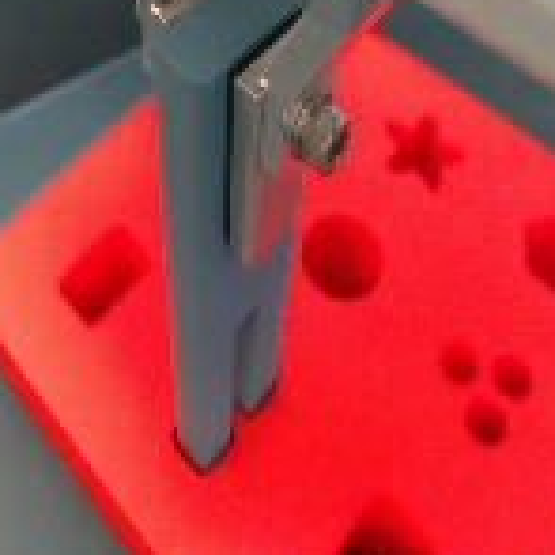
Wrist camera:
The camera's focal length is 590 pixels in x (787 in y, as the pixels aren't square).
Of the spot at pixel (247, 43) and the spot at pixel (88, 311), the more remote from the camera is the spot at pixel (88, 311).
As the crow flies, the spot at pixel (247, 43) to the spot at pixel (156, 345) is 5.2 inches.
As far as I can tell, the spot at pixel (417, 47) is 15.5 inches from the camera.
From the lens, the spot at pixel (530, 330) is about 9.9 inches away.
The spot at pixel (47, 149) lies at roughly 13.4 inches from the camera.
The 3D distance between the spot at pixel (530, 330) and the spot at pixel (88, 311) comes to 7.4 inches.
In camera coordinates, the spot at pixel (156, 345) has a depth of 9.1 inches.
